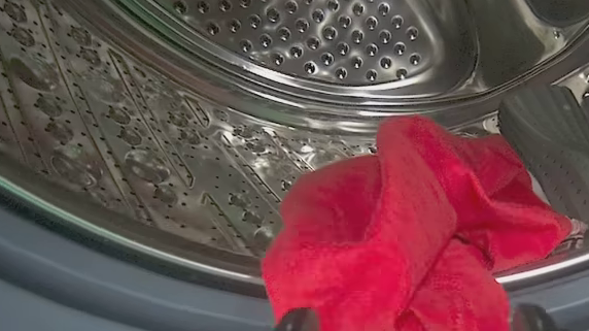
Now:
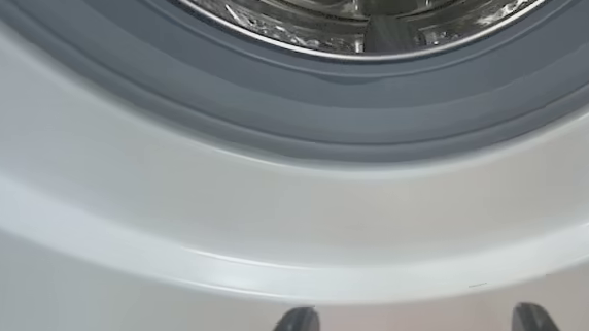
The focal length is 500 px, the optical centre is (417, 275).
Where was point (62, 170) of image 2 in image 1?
out of view
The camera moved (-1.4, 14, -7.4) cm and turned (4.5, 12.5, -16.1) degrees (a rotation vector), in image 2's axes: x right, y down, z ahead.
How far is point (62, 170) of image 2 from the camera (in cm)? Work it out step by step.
Match in image 1: out of view, so can't triangulate
Depth by eye ≈ 21.9 cm
